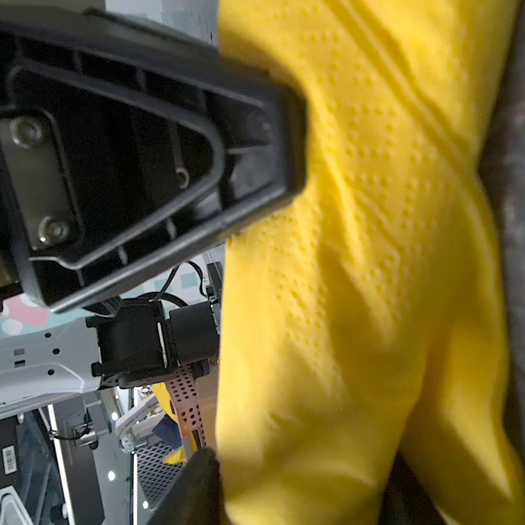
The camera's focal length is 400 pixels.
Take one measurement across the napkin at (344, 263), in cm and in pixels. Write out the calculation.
Actual size ≈ 4.4 cm
Edges: (225, 263), (499, 263)
Size in pixels = 499 - 225 = 274 px
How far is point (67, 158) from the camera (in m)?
0.090
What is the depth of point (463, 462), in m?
0.064
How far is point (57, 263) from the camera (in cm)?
9.6
